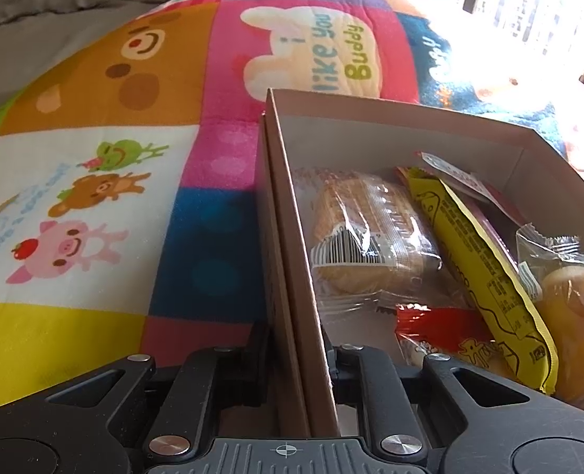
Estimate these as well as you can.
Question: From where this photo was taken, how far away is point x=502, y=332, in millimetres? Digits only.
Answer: 146

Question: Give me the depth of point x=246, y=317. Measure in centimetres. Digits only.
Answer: 17.8

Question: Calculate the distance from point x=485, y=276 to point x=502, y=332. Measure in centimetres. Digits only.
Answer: 2.7

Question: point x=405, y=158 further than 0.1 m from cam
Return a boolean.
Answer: True

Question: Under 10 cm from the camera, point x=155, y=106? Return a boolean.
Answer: False

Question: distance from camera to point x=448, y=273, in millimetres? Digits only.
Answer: 178

